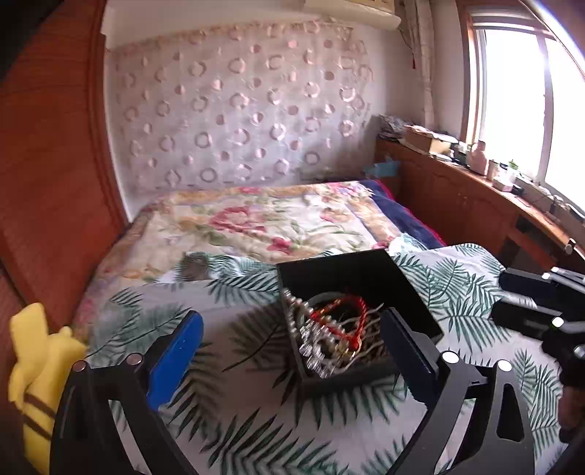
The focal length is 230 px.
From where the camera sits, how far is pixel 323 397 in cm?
17.0

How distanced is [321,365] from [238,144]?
75.78 inches

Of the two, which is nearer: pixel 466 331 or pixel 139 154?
pixel 466 331

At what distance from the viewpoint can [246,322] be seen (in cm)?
24.1

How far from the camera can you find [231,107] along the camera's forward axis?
1.55 m

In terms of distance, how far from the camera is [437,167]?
129.0 cm

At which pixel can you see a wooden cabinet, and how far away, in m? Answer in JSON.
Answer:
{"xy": [457, 194], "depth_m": 1.161}

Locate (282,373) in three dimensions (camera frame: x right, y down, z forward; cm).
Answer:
(-0.9, 11.9, 19.1)

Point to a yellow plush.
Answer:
(37,373)

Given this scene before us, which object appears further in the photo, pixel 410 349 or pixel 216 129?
pixel 216 129

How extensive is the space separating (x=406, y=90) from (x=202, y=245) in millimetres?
2332

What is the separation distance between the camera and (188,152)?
1670 millimetres

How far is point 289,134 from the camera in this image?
1.79 meters

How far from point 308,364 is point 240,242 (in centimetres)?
73.4

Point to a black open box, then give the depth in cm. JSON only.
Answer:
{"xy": [366, 270], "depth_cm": 25.1}

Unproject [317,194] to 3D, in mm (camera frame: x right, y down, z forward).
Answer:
(147, -313, 1257)

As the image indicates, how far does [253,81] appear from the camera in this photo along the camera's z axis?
1449 mm

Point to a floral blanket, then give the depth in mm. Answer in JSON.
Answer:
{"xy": [256, 219], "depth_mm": 1022}

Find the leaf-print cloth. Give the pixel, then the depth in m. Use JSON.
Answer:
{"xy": [227, 420], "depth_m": 0.148}

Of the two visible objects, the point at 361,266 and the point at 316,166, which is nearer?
the point at 361,266

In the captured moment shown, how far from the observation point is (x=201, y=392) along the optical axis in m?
0.17

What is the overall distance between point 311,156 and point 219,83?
106.7 centimetres
